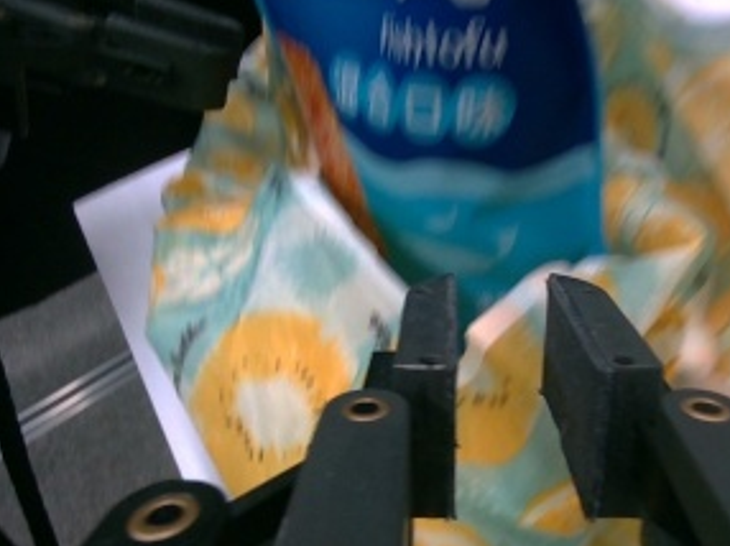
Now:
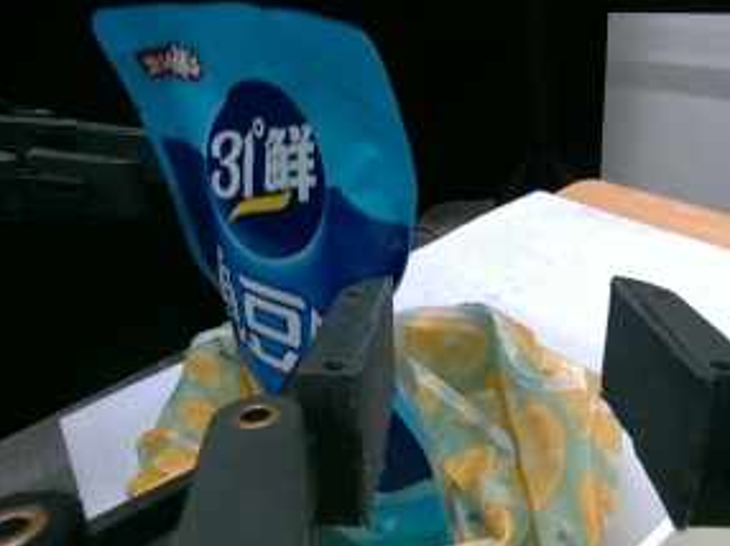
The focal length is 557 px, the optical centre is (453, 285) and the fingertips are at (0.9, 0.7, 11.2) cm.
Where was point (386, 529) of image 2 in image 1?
[500, 248]
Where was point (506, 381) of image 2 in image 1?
[665, 54]
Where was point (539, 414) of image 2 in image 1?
out of view
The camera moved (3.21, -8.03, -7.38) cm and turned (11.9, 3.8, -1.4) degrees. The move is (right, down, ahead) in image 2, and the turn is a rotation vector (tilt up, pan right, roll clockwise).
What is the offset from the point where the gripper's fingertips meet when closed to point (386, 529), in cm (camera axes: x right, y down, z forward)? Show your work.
Same point in image 1: (500, 248)
Lens distortion: small
Without the rotation = (500, 248) rotated by (-11.9, -3.8, 1.4) degrees = (463, 365)
Shift in y = 365 − 529 = -164 px
Pixels from centre = 365 − 285 = 80 px
Depth = (focal length × move down − pixels from centre × move ahead) ÷ shift = (557 × (-8.03) − 80 × (-7.38)) ÷ (-164) = (-4472.71 − (-590.4)) ÷ (-164) = -3882.31 ÷ (-164) = 23.7 cm
Right of the camera = (x − centre x) × depth ÷ focal length = (386 − 453) × 23.7 ÷ 557 = -2.9 cm
Down from the camera = (y − centre y) × depth ÷ focal length = (529 − 285) × 23.7 ÷ 557 = 10.4 cm
Offset = (right, down, depth) − fingertips = (-2.9, 10.4, 23.7) − (0.9, 0.7, 11.2) = (-3.8, 9.7, 12.5) cm
Between the fingers? no
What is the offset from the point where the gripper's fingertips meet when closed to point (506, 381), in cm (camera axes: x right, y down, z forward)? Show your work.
Same point in image 1: (665, 54)
Lens distortion: small
Without the rotation = (665, 54) rotated by (-11.9, -3.8, 1.4) degrees = (616, 188)
Shift in y = 188 − 381 = -193 px
Pixels from centre = 188 − 285 = -97 px
Depth = (focal length × move down − pixels from centre × move ahead) ÷ shift = (557 × (-8.03) − (-97) × (-7.38)) ÷ (-193) = (-4472.71 − 715.86) ÷ (-193) = -5188.57 ÷ (-193) = 26.9 cm
Right of the camera = (x − centre x) × depth ÷ focal length = (506 − 453) × 26.9 ÷ 557 = 2.6 cm
Down from the camera = (y − centre y) × depth ÷ focal length = (381 − 285) × 26.9 ÷ 557 = 4.6 cm
Offset = (right, down, depth) − fingertips = (2.6, 4.6, 26.9) − (0.9, 0.7, 11.2) = (1.7, 3.9, 15.7) cm
Between the fingers? no
